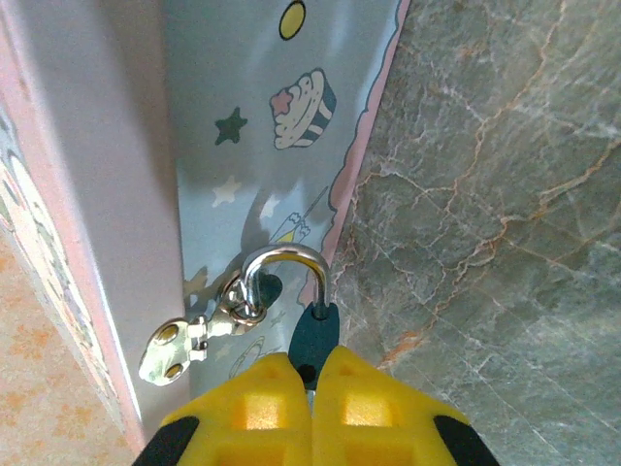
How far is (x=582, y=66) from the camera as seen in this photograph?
0.065 meters

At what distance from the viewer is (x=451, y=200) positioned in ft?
0.306

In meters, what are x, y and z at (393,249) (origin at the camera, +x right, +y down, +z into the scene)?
(0.023, 0.006, 0.113)

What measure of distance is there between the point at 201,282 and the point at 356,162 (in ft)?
0.174

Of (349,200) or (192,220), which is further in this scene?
(349,200)

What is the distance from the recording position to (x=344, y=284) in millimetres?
135

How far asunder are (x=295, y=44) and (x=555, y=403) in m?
0.104

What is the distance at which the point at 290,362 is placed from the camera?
85mm

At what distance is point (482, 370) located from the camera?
10.7cm

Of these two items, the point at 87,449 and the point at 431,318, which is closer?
the point at 431,318

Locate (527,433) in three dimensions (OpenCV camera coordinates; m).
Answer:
(0.059, 0.057, 0.105)

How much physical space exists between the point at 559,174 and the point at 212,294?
0.078m

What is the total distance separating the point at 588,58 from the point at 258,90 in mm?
57

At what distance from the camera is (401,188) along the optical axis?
0.102 m

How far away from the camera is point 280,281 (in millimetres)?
109

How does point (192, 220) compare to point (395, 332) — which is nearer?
point (192, 220)

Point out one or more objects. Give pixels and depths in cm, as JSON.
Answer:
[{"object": "padlock", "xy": [312, 336], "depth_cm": 9.2}, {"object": "hasp", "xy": [189, 338], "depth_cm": 8.3}, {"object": "tin", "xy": [243, 145], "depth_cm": 6.9}]

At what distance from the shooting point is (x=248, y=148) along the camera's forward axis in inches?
2.77
